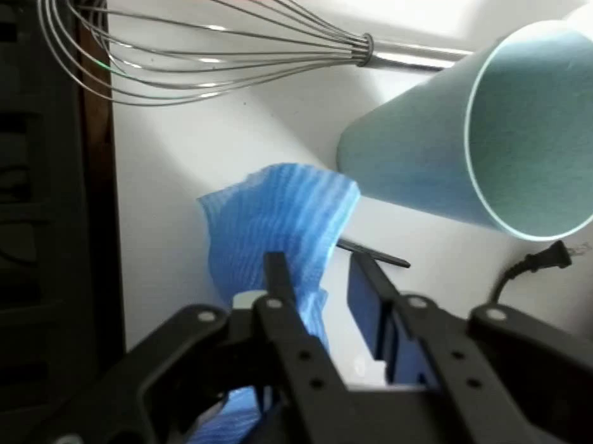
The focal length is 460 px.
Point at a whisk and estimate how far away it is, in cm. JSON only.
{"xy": [281, 43], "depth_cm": 28.4}
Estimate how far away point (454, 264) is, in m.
0.340
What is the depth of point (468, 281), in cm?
34.5
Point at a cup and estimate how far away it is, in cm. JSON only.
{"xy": [490, 150], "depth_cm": 26.3}
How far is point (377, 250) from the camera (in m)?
0.320
